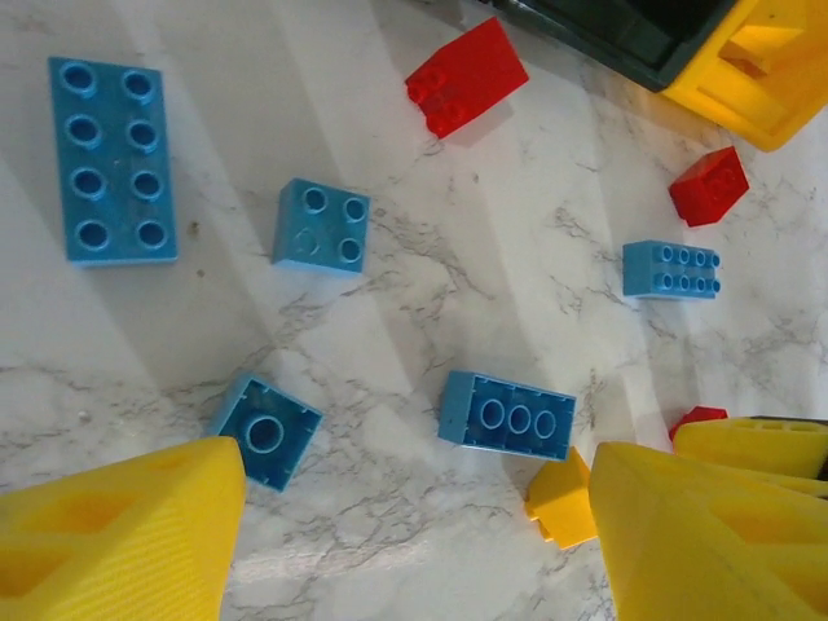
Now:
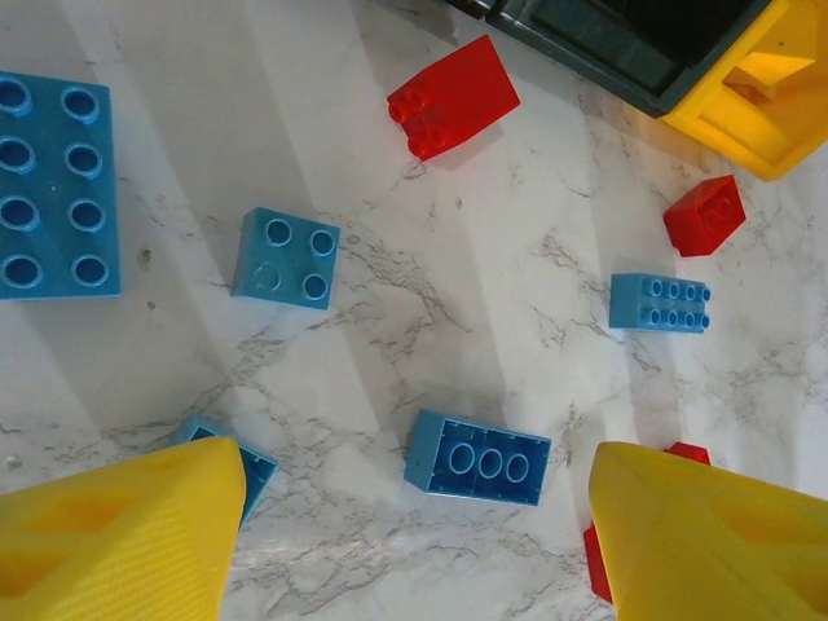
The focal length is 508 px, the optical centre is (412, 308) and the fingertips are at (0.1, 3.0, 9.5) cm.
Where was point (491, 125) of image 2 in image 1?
[502, 100]
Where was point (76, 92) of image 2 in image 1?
[135, 75]
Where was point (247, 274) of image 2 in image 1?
[287, 241]
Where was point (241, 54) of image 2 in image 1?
[271, 44]
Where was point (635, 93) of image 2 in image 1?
[636, 68]
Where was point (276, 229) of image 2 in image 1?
[313, 197]
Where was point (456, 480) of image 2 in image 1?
[488, 435]
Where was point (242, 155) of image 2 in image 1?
[276, 135]
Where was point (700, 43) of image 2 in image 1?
[694, 18]
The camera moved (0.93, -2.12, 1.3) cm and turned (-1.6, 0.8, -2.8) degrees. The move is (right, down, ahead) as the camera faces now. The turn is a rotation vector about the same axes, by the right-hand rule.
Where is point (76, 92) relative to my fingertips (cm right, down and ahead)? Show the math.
Match in image 1: (135, 75)
Lens distortion: small
With the camera's turn undone = (135, 75) rotated by (1.6, -0.8, 2.8) degrees = (134, 42)
Shift in x = 134 - 76 = 58 px
Pixels from centre = 134 - 412 = -278 px
Depth = (focal length × move right - pixels from centre × move ahead) / shift = (508 × 0.93 - (-278) × 1.3) / 58 = (472.44 - (-361.4)) / 58 = 833.84 / 58 = 14.4 cm
Right of the camera = (x - centre x) × depth / focal length = (76 - 412) × 14.4 / 508 = -9.5 cm
Down from the camera = (y - centre y) × depth / focal length = (92 - 308) × 14.4 / 508 = -6.1 cm
Offset = (right, down, depth) - fingertips = (-9.5, -6.1, 14.4) - (0.1, 3.0, 9.5) = (-9.6, -9.1, 4.9) cm
Would the fingertips close on that exact spot? no
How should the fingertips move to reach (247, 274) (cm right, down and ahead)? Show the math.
Match in image 1: (287, 241)
Lens distortion: small
With the camera's turn undone = (287, 241) rotated by (1.6, -0.8, 2.8) degrees = (283, 220)
Shift in y = 220 - 274 = -54 px
Pixels from centre = 220 - 308 = -88 px
Depth = (focal length × move down - pixels from centre × move ahead) / shift = (508 × (-2.12) - (-88) × 1.3) / (-54) = (-1076.96 - (-114.4)) / (-54) = -962.56 / (-54) = 17.8 cm
Right of the camera = (x - centre x) × depth / focal length = (247 - 412) × 17.8 / 508 = -5.8 cm
Down from the camera = (y - centre y) × depth / focal length = (274 - 308) × 17.8 / 508 = -1.2 cm
Offset = (right, down, depth) - fingertips = (-5.8, -1.2, 17.8) - (0.1, 3.0, 9.5) = (-5.9, -4.2, 8.3) cm
Would the fingertips close on that exact spot? no
